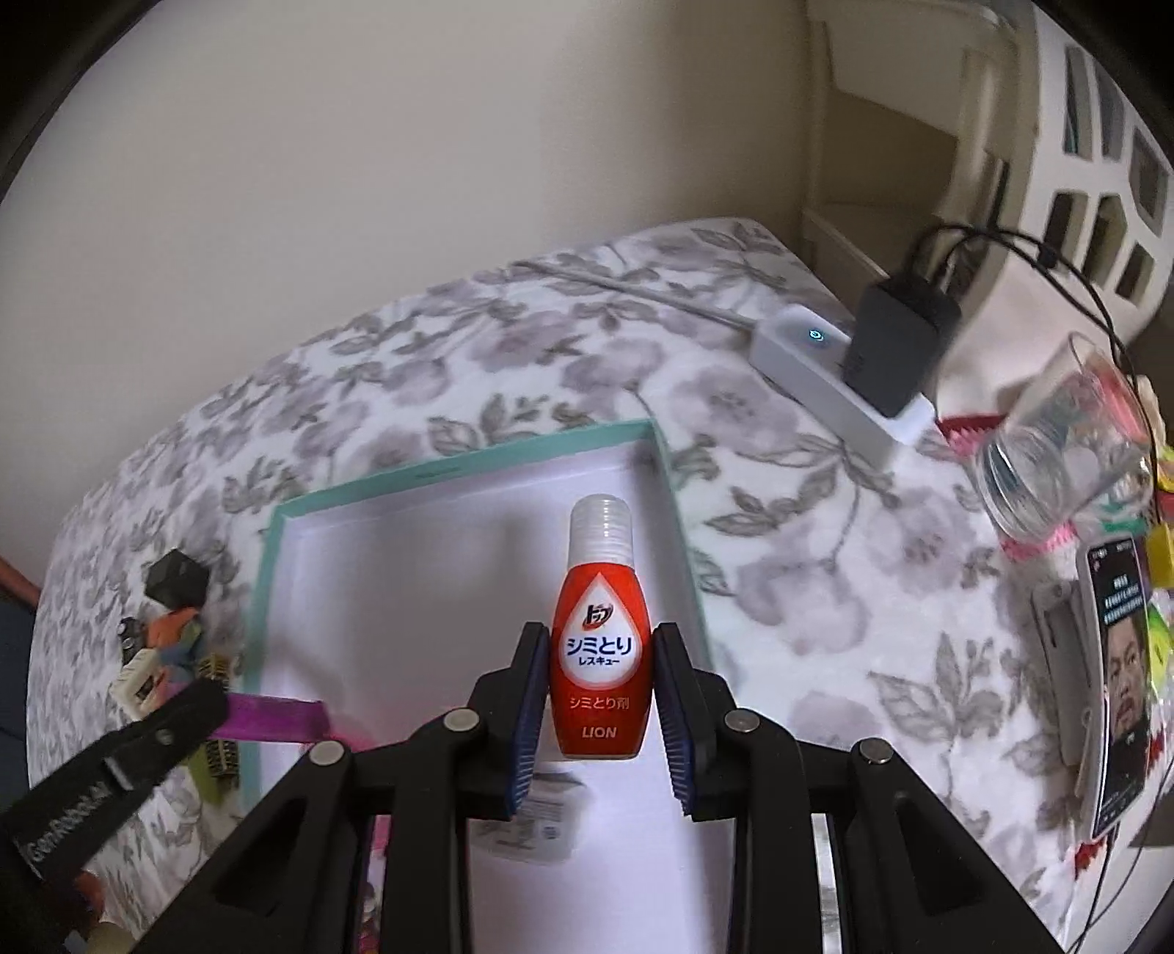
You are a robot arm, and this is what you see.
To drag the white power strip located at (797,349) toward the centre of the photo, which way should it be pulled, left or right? left
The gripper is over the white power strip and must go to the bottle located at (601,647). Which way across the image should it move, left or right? left
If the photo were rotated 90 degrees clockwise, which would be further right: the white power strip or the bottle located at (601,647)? the white power strip
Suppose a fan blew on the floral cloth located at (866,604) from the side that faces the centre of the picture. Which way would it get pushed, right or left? right
